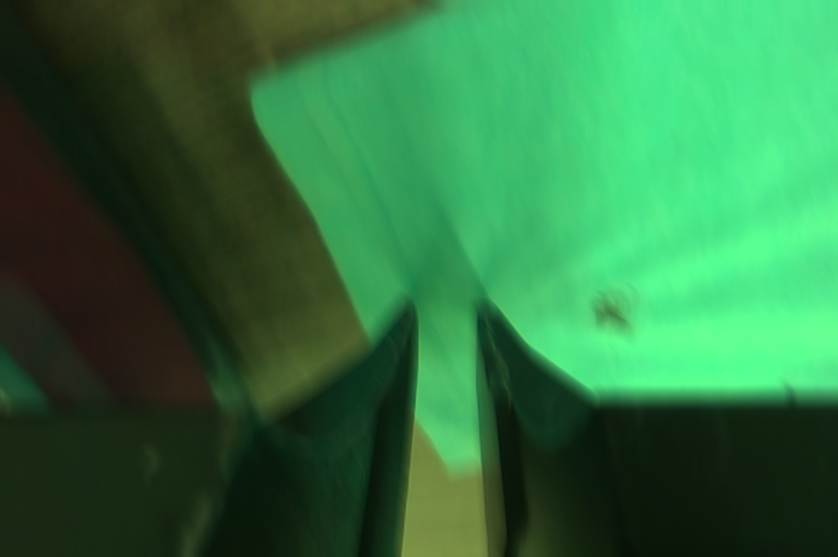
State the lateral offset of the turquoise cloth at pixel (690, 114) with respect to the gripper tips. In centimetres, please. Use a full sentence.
The lateral offset of the turquoise cloth at pixel (690, 114) from the gripper fingertips is 5.3 centimeters right.
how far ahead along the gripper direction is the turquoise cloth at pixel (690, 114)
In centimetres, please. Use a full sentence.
Moving straight along its axis, the tool tip reaches the level of the turquoise cloth at pixel (690, 114) after 1.8 centimeters.
